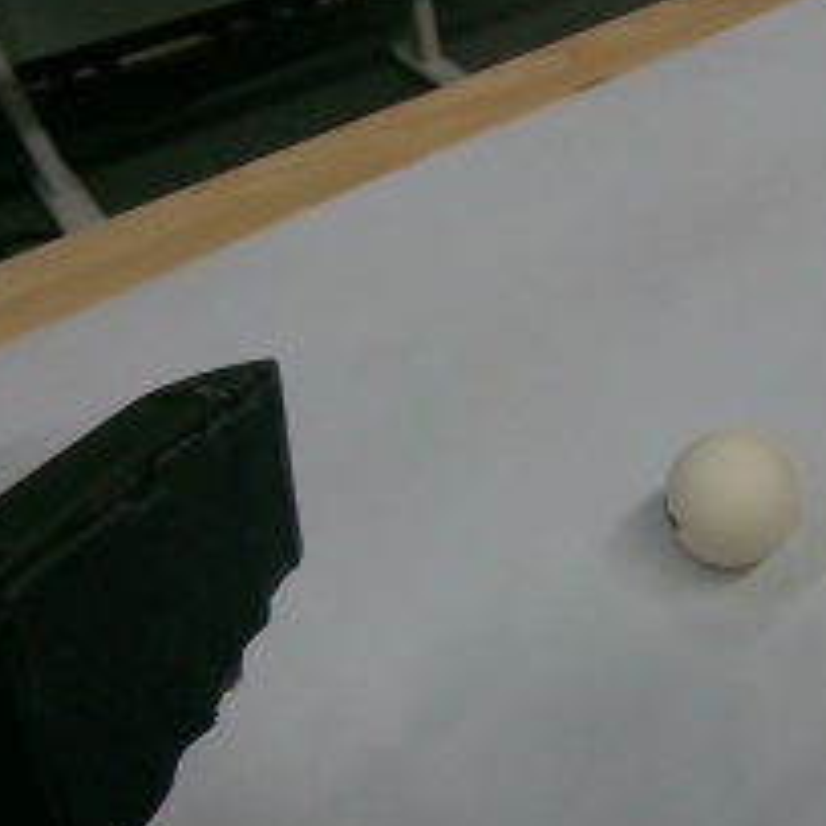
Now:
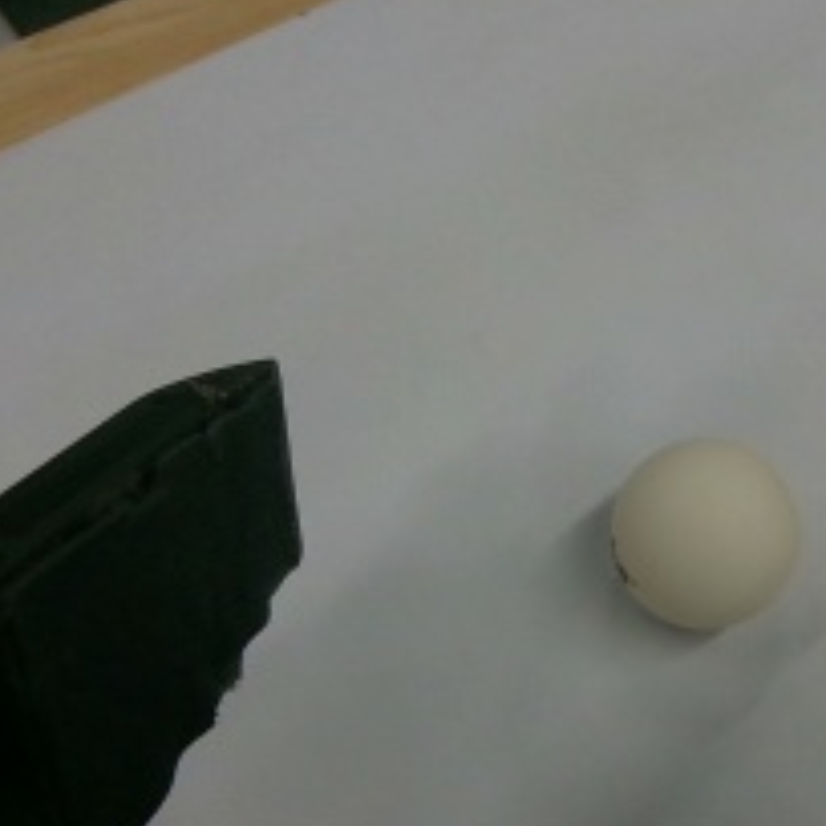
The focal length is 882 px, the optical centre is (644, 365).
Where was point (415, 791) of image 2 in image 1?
[521, 682]
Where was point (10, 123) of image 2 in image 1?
[178, 248]
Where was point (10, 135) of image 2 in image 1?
[179, 257]
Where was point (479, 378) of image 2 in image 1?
[554, 413]
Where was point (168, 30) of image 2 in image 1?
[296, 180]
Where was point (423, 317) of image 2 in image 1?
[510, 373]
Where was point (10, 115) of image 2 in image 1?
[178, 242]
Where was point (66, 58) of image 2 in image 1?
[219, 202]
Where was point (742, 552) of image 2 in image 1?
[754, 500]
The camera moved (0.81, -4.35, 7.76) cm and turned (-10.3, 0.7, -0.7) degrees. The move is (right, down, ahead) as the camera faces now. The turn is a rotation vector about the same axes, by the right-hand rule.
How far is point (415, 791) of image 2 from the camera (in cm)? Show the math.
In image 1: (521, 682)
Lens distortion: small
Corrected for the turn = (521, 682) rotated by (10.3, -0.7, 0.7) degrees = (513, 511)
Parallax in y = 511 - 791 = -280 px
Pixels from centre = 511 - 365 = 146 px
Depth = (focal length * move down - pixels from centre * move ahead) / parallax = (882 * (-4.35) - 146 * 7.76) / (-280) = (-3836.7 - 1132.96) / (-280) = -4969.66 / (-280) = 17.7 cm
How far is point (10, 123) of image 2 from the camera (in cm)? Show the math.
In image 1: (178, 248)
Lens distortion: small
Corrected for the turn = (178, 248) rotated by (10.3, -0.7, 0.7) degrees = (147, 73)
Parallax in x = 147 - 10 = 137 px
Pixels from centre = 147 - 644 = -497 px
Depth = (focal length * move right - pixels from centre * move ahead) / parallax = (882 * 0.81 - (-497) * 7.76) / 137 = (714.42 - (-3856.72)) / 137 = 4571.14 / 137 = 33.4 cm
